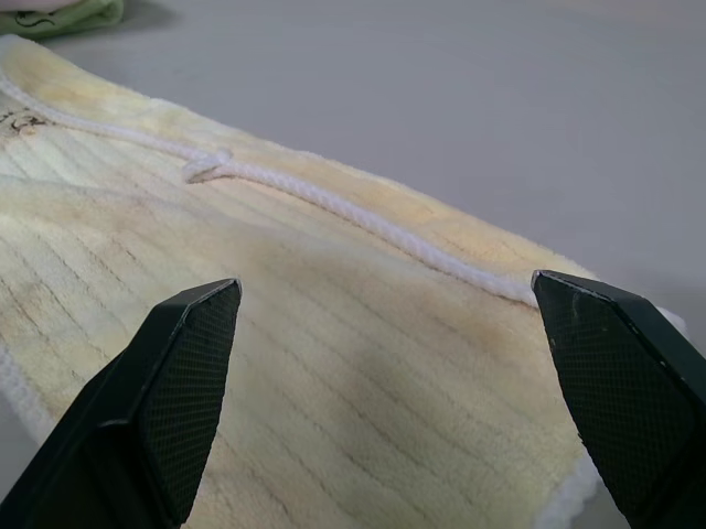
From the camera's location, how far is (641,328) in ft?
0.223

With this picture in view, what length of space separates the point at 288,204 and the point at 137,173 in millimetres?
102

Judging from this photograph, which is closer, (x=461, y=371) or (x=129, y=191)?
(x=461, y=371)

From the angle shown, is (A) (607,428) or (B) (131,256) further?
(B) (131,256)

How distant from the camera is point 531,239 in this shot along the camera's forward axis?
0.654ft

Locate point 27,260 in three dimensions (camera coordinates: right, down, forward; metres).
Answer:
(-0.161, -0.001, 0.216)

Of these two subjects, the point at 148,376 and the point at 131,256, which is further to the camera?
the point at 131,256

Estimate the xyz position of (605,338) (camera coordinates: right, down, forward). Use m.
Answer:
(0.045, 0.013, 0.075)

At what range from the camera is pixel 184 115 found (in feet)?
0.988

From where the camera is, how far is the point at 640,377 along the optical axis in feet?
0.217

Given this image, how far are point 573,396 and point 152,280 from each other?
0.177m

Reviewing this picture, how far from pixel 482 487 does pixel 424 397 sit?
3.3 cm

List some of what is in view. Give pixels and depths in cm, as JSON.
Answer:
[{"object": "towel", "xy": [330, 319], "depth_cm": 17.7}]

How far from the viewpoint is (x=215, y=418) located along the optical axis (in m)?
0.084

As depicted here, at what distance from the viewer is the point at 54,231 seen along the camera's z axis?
0.230 m

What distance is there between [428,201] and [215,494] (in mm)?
161

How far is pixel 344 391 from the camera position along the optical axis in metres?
0.154

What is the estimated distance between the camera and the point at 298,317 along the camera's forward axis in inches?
7.02
